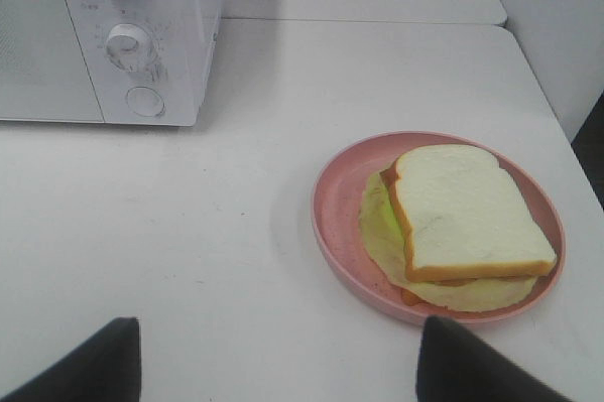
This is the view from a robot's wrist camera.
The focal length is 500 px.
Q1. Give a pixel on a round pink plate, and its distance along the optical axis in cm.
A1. (337, 202), 45.9 cm

